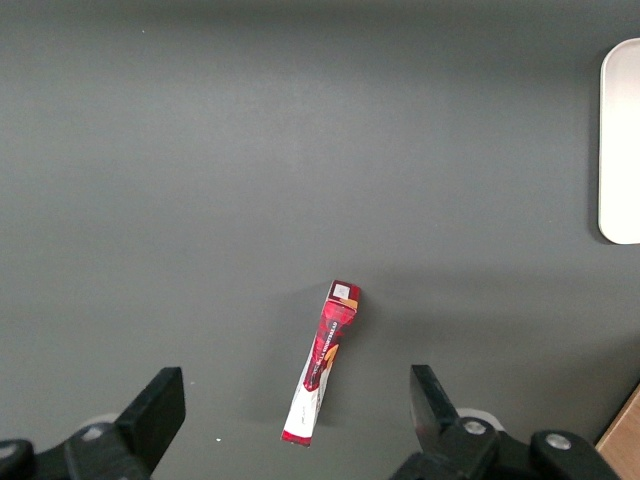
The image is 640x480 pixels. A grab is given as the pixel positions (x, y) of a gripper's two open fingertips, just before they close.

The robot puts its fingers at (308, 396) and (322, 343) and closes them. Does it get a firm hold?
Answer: No

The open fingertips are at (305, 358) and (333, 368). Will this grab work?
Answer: Yes

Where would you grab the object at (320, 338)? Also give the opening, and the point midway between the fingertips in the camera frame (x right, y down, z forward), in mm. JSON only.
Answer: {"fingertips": [[300, 362], [334, 374]], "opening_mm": 48, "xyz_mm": [-7, 165, 521]}

